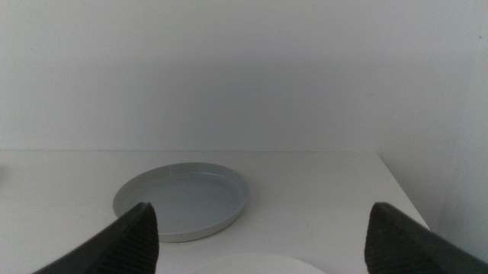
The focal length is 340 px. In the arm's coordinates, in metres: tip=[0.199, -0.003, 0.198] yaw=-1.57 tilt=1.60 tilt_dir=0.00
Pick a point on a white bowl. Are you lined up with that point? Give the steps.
White bowl: at (259, 263)
Going straight down, the gripper lands: below the image
Offset right in the image ≈ 0.006 m
Offset up in the image ≈ 0.205 m
Image right, in the arm's axes = (cos(yaw), sin(yaw)) = (cos(-1.57), sin(-1.57)) = (0.001, -1.000)
Image up, in the arm's axes = (-sin(yaw), cos(yaw)) = (1.000, 0.001)
Move = offset right × image right + offset up × image up = 0.006 × (0.001, -1.000) + 0.205 × (1.000, 0.001) = (0.205, -0.006) m
New position = tip + move = (0.199, -0.003) + (0.205, -0.006) = (0.404, -0.009) m
Distance to move = √(0.205² + (-0.006)²) = 0.205 m
Lined up (within 0.02 m)? 0.205 ≥ 0.02, so no
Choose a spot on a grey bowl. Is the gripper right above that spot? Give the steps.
Grey bowl: at (181, 201)
Going straight down, the gripper lands: below the image
Offset right in the image ≈ -0.103 m
Offset up in the image ≈ 0.346 m
Image right, in the arm's axes = (cos(yaw), sin(yaw)) = (cos(-1.57), sin(-1.57)) = (0.001, -1.000)
Image up, in the arm's axes = (-sin(yaw), cos(yaw)) = (1.000, 0.001)
Move = offset right × image right + offset up × image up = -0.103 × (0.001, -1.000) + 0.346 × (1.000, 0.001) = (0.346, 0.103) m
New position = tip + move = (0.199, -0.003) + (0.346, 0.103) = (0.545, 0.100) m
Distance to move = √(0.346² + 0.103²) = 0.361 m
Lined up (within 0.02 m)? 0.361 ≥ 0.02, so no
